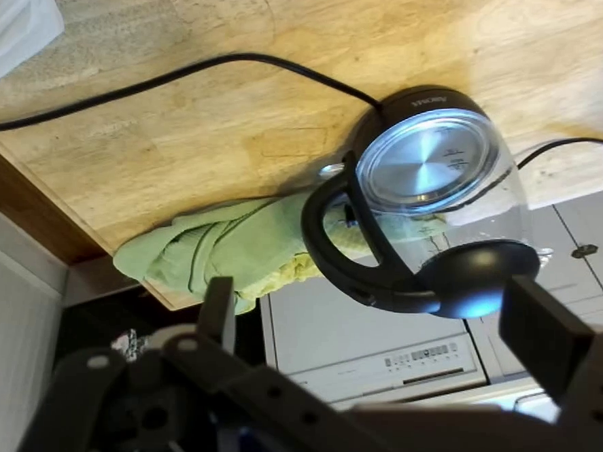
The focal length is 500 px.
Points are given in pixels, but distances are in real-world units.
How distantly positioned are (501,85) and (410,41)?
0.405ft

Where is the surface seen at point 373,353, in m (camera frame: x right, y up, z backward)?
(0.235, -0.419, -1.657)

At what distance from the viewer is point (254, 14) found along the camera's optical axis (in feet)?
1.422

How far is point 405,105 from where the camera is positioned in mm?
494

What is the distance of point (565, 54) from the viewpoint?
1.685 ft

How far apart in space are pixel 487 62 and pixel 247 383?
1.630 ft

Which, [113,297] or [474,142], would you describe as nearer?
[474,142]

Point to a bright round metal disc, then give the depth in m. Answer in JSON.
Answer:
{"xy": [425, 160], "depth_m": 0.534}

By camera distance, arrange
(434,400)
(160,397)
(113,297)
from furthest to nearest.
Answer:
(113,297) > (434,400) > (160,397)

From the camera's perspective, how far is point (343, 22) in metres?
0.452

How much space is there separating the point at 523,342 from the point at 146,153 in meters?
0.467

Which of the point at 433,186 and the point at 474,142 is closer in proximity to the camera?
the point at 474,142

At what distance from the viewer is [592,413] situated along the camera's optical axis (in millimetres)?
87

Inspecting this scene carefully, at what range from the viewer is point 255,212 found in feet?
1.969

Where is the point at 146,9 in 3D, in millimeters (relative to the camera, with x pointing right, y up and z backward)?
(-131, 183, -416)

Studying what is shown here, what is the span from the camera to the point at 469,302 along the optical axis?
43.7cm

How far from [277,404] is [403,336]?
5.393 feet

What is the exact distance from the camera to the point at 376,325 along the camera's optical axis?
1708mm
